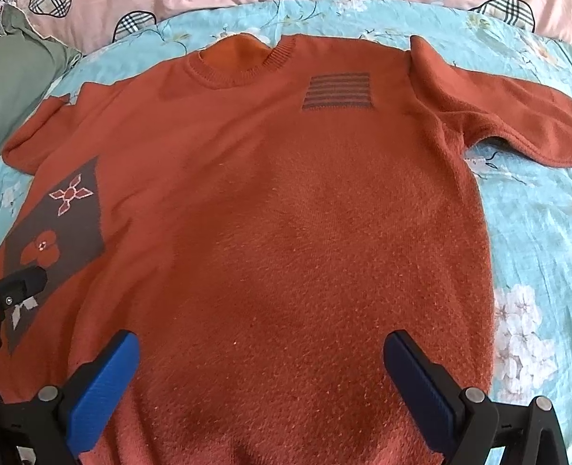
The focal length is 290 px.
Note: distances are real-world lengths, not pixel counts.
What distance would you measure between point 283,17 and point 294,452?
61.5cm

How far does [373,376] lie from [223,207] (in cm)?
15.5

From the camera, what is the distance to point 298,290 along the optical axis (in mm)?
155

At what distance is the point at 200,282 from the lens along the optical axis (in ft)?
0.554

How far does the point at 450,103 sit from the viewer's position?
0.240 m

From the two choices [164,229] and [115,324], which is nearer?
[115,324]

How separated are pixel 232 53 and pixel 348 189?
0.955ft

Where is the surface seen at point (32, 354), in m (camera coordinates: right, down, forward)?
(-0.207, 0.099, 0.155)

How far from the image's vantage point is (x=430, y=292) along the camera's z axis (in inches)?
5.52

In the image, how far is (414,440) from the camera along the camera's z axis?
3.71 inches

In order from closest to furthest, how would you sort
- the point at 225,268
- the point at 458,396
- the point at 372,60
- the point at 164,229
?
1. the point at 458,396
2. the point at 225,268
3. the point at 164,229
4. the point at 372,60

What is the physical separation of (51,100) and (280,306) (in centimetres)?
61.8

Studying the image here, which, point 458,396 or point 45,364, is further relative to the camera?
point 45,364

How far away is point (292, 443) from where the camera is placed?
0.332 ft

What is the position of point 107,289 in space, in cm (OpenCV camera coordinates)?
(-12.4, 3.9, 17.3)

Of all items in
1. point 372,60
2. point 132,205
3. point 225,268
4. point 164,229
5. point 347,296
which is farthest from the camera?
point 372,60

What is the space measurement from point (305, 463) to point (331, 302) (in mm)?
82

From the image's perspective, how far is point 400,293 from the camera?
0.144 m

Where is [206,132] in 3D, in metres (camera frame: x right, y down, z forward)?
(-0.085, -0.110, 0.297)

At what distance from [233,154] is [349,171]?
0.366 feet

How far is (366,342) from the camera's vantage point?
0.130 metres

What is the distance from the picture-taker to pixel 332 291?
0.152 m

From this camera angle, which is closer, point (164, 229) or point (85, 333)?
point (85, 333)
